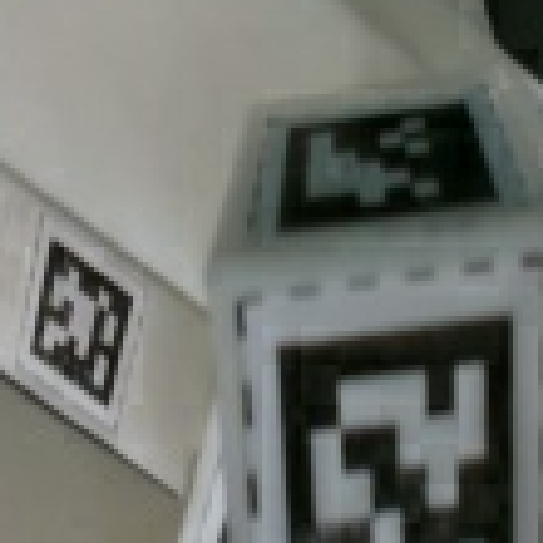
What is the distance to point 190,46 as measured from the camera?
0.11 meters

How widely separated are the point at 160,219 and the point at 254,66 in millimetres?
19

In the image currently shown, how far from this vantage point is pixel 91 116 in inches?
4.40

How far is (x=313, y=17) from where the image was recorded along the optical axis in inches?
4.17

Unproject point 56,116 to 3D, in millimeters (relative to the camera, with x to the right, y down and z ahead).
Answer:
(-30, -12, 112)

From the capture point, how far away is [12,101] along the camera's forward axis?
4.43 inches

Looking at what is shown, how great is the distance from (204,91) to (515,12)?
0.11 meters

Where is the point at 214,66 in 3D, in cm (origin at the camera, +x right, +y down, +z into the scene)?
(-0.8, -1.6, 10.8)

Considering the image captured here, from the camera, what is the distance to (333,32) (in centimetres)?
10.6

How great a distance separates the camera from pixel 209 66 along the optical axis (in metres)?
0.11

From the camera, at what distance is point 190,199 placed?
11.3 cm

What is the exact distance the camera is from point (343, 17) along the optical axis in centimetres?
10.5

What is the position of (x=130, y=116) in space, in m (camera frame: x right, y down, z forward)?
(-0.020, -0.012, 0.111)

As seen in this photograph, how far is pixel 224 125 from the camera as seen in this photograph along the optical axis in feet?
0.36
